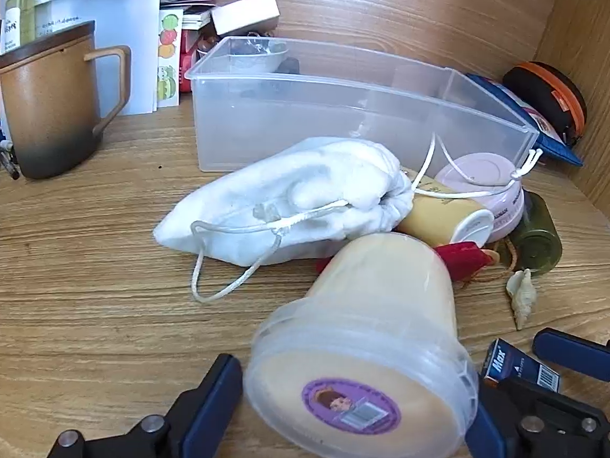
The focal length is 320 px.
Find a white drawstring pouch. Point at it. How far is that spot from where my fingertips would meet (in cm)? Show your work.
Where the fingertips would meet: at (343, 358), depth ≈ 13.1 cm
White drawstring pouch: at (302, 197), depth ≈ 12.1 cm
Ahead = object depth - fingertip depth = 12.1 - 13.1 = -1.0 cm
Right of the fingertips ≈ -1.6 cm
Down from the fingertips ≈ -6.4 cm
Distance = √(ahead² + right² + down²) = √((-1.0)² + (-1.6)² + (-6.4)²) = 6.7 cm
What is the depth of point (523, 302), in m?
0.17
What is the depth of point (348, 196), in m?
0.12
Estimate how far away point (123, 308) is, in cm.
12.6
